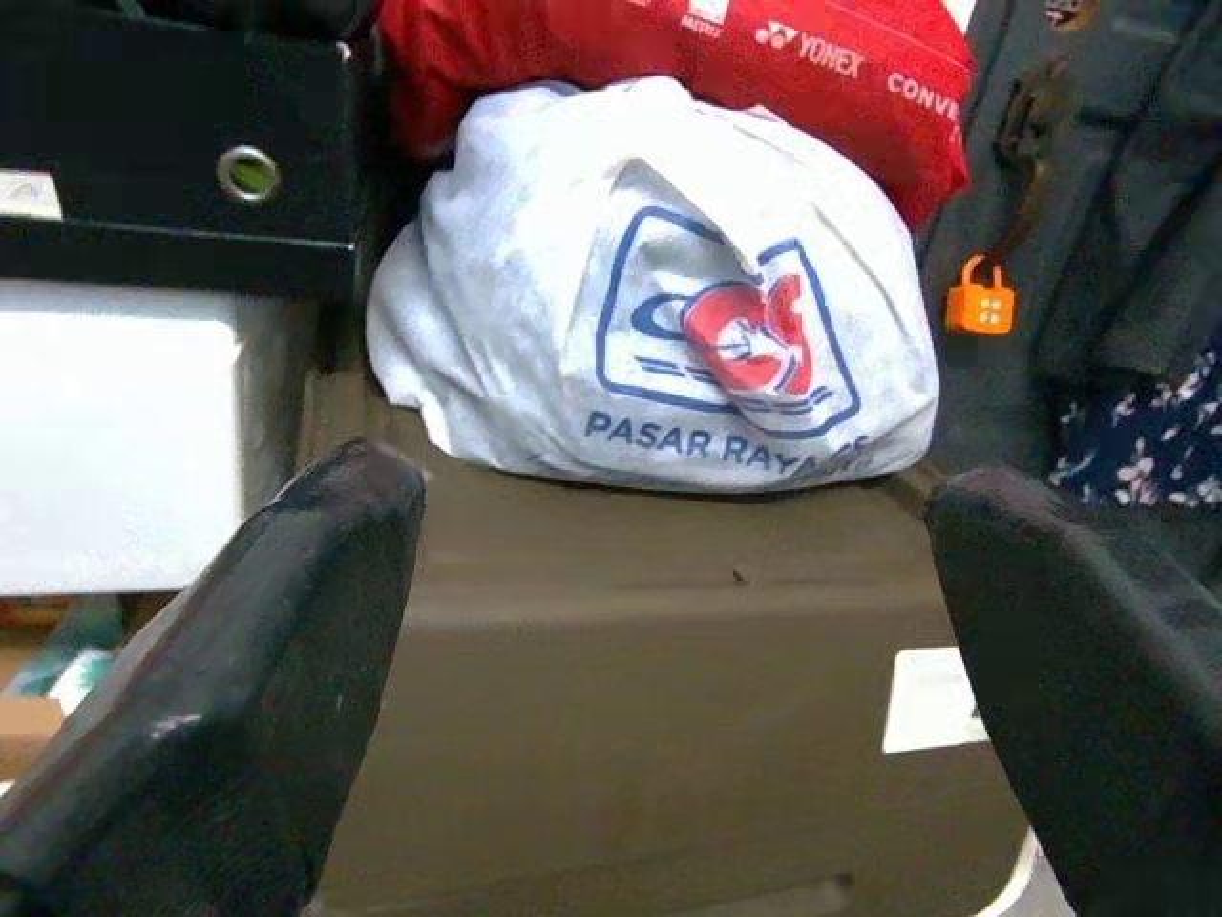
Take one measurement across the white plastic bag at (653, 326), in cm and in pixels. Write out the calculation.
Physical size: about 23.7 cm
Endpoints: (644, 485), (668, 81)
Size in pixels = sqrt((668 - 644)^2 + (485 - 81)^2) = 405 px
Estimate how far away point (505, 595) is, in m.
0.31
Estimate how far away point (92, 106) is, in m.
0.34
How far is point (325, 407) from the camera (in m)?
0.42
